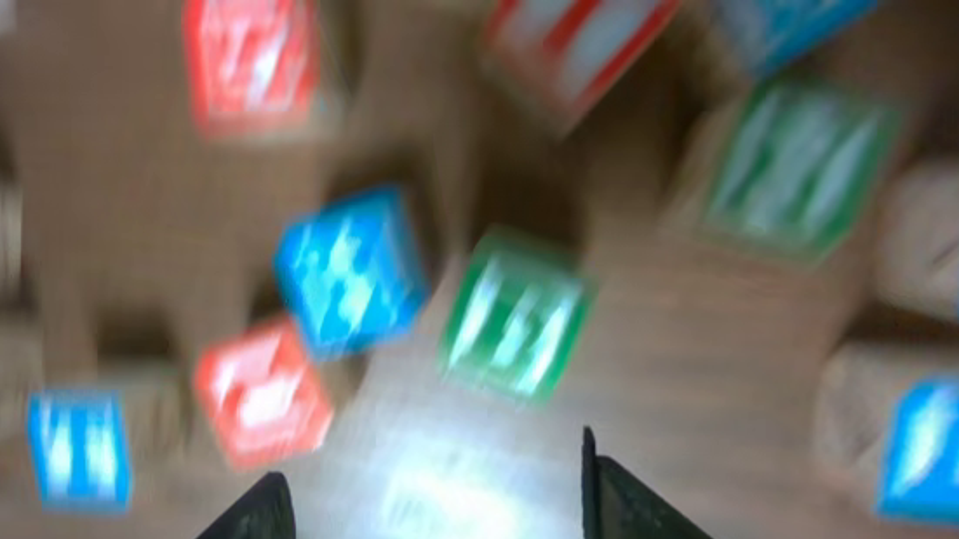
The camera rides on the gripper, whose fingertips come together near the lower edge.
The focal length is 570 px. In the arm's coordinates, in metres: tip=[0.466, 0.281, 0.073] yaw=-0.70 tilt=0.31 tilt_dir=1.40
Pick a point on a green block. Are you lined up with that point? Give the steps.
Green block: pixel (808, 145)
Where the gripper would land: (468, 386)
Error right in the picture: about 0.072 m
Error up in the picture: about 0.065 m
Picture right, in the arm's axes = (cos(yaw), sin(yaw)) = (cos(-0.70), sin(-0.70)) = (0.765, -0.644)
Picture up, in the arm's axes = (-sin(yaw), cos(yaw)) = (0.644, 0.765)
Move = error right * picture right + error up * picture up = 0.072 * (0.765, -0.644) + 0.065 * (0.644, 0.765) = (0.097, 0.003) m
New position = tip + move = (0.466, 0.281) + (0.097, 0.003) = (0.563, 0.284) m
Length of the move = sqrt(0.097^2 + 0.003^2) = 0.097 m
Lined up (within 0.02 m)? 0.097 >= 0.02, so no
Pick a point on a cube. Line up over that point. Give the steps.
Cube: pixel (352, 286)
Where the gripper would land: (468, 386)
Error right in the picture: about -0.025 m
Error up in the picture: about 0.034 m
Picture right, in the arm's axes = (cos(yaw), sin(yaw)) = (cos(-0.70), sin(-0.70)) = (0.765, -0.644)
Picture up, in the arm's axes = (-sin(yaw), cos(yaw)) = (0.644, 0.765)
Move = error right * picture right + error up * picture up = -0.025 * (0.765, -0.644) + 0.034 * (0.644, 0.765) = (0.003, 0.042) m
New position = tip + move = (0.466, 0.281) + (0.003, 0.042) = (0.469, 0.323) m
Length of the move = sqrt(0.003^2 + 0.042^2) = 0.042 m
Lined up before the move (within 0.02 m)? 0.042 >= 0.02, so no
